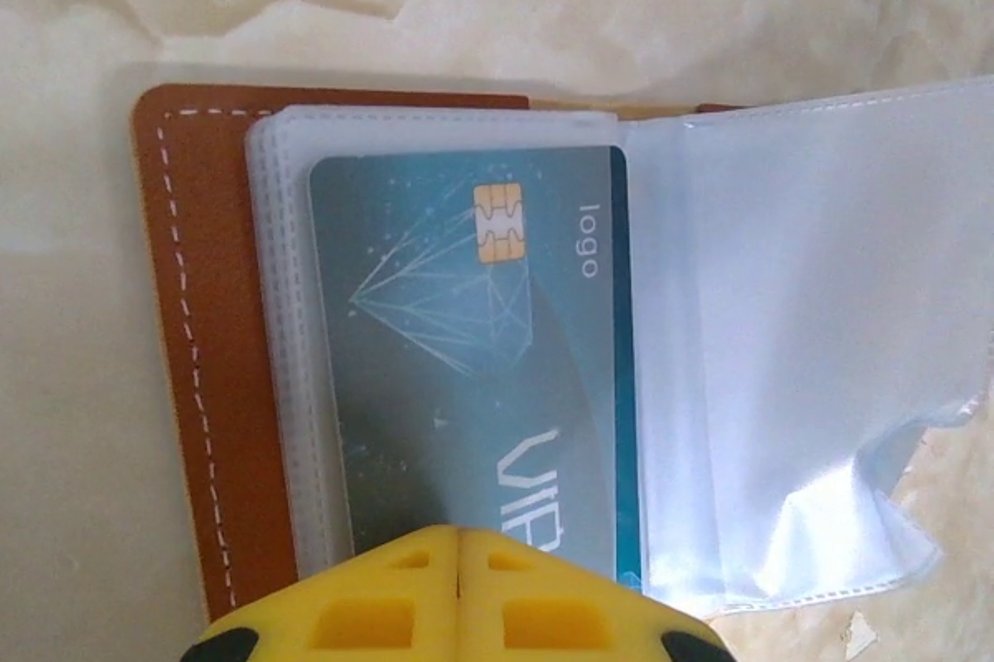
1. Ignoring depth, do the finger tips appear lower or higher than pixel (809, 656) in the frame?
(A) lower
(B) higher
(B) higher
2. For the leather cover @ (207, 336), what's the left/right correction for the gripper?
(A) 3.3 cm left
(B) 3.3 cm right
(A) 3.3 cm left
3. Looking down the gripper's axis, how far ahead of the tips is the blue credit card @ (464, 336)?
1.5 cm
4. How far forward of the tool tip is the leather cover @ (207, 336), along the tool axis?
0.6 cm
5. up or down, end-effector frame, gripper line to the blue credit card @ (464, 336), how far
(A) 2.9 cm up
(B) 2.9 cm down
(A) 2.9 cm up
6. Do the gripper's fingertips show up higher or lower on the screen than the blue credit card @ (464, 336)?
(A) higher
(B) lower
(B) lower
